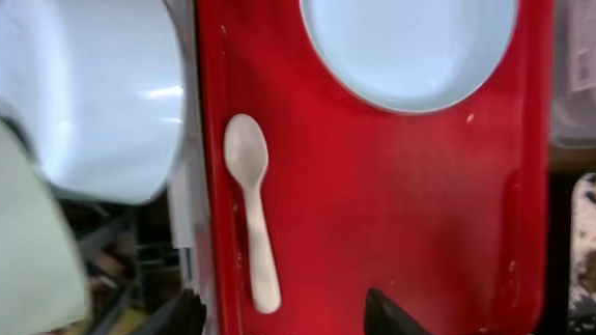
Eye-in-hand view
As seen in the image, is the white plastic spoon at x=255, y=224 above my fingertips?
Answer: Yes.
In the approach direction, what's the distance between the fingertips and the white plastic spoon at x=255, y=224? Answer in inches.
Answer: 6 inches.
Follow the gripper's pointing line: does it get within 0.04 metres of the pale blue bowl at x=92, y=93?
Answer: No
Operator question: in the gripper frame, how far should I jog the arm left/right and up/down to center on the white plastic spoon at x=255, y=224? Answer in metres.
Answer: Move the gripper 0.02 metres left and 0.07 metres down.
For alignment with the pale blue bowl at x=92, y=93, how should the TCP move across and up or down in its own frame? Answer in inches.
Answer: The sideways and vertical offset from the gripper's axis to the pale blue bowl at x=92, y=93 is 3 inches left and 2 inches up.
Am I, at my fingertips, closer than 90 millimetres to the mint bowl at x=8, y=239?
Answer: No
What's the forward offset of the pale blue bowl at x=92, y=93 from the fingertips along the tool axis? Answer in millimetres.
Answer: 62 millimetres from the fingertips.
